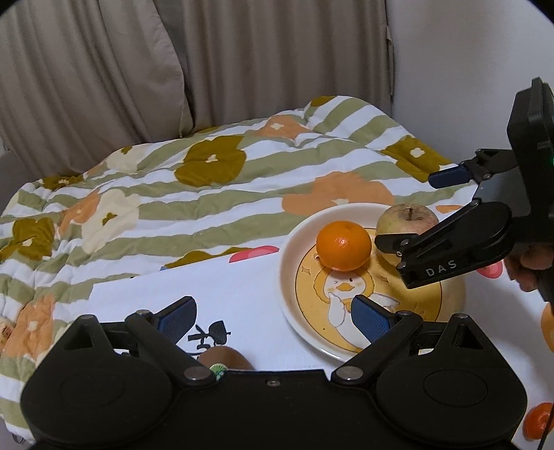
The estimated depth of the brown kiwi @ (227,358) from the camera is 19 centimetres.
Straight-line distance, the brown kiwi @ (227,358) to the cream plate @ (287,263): 12 centimetres.
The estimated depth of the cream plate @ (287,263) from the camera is 27 centimetres.
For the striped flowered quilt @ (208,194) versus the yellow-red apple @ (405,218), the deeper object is the striped flowered quilt.
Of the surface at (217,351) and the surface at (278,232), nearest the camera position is the surface at (217,351).
